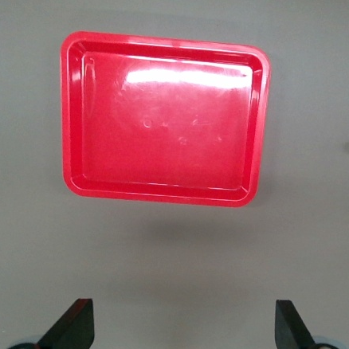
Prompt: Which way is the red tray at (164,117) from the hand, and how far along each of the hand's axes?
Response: 5.9 cm left, then 15.4 cm up, then 38.0 cm forward

